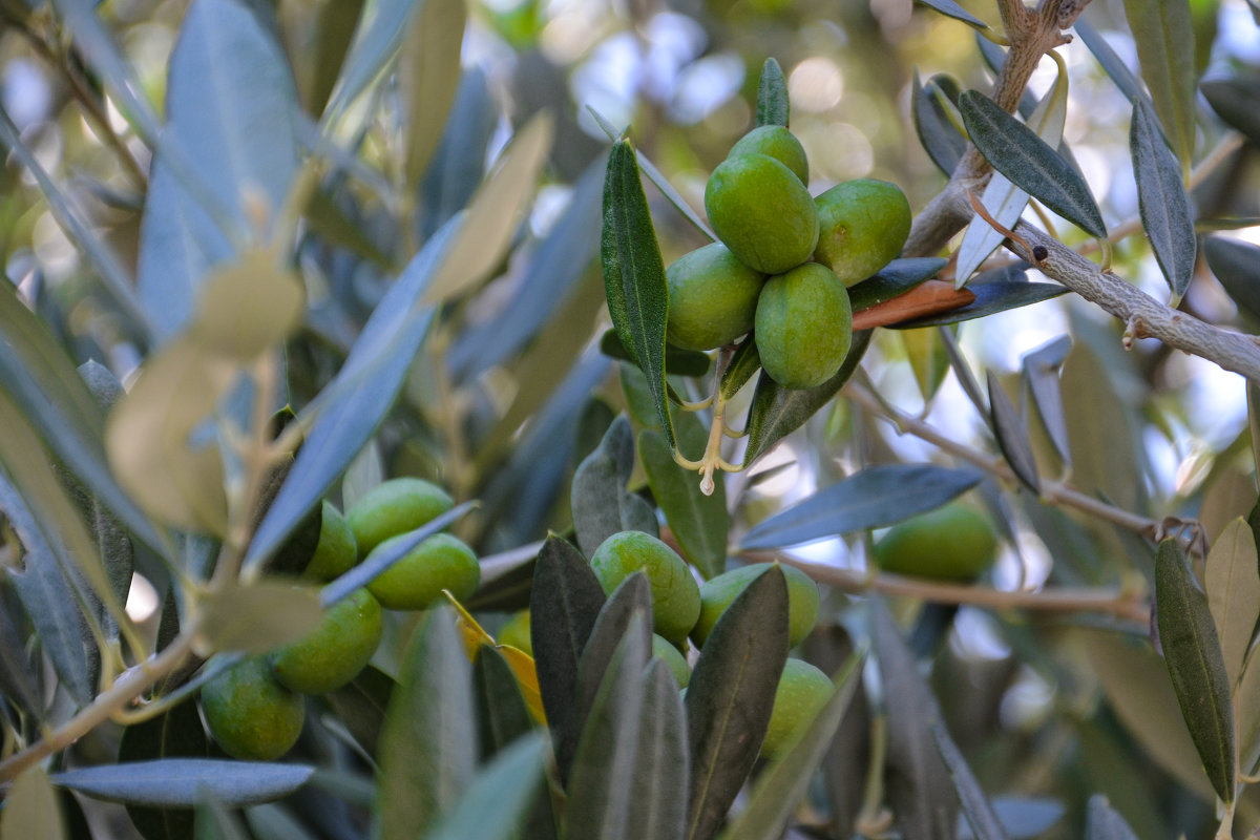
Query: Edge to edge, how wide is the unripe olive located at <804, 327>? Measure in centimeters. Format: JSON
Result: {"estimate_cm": 1.6}
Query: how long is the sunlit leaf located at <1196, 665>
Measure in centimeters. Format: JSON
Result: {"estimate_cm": 4.7}
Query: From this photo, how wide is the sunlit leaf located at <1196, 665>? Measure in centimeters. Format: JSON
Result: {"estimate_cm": 0.9}
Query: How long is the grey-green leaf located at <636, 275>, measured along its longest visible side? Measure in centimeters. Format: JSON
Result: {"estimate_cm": 5.1}
